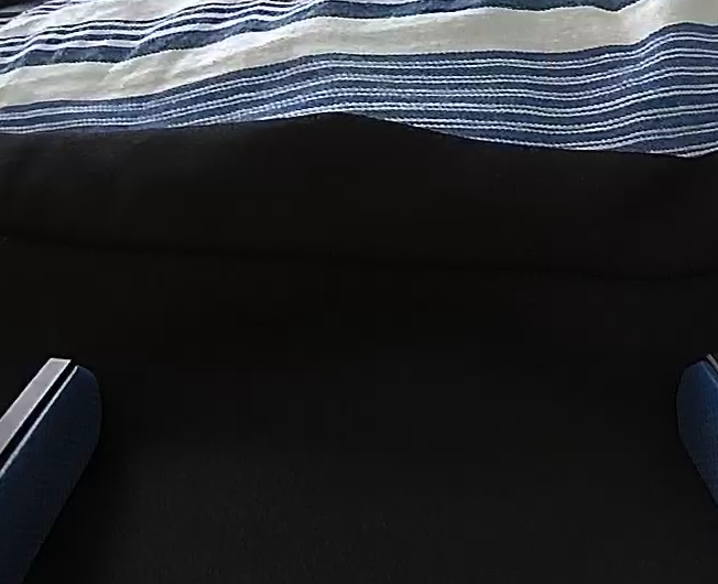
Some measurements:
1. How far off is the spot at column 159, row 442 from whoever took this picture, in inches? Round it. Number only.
5
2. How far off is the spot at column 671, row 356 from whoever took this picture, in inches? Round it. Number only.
4
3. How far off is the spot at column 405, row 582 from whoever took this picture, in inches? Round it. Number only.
4
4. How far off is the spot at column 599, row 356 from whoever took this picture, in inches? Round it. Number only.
5
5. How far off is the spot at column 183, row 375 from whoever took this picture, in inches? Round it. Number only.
5
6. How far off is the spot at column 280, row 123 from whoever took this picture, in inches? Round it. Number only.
5
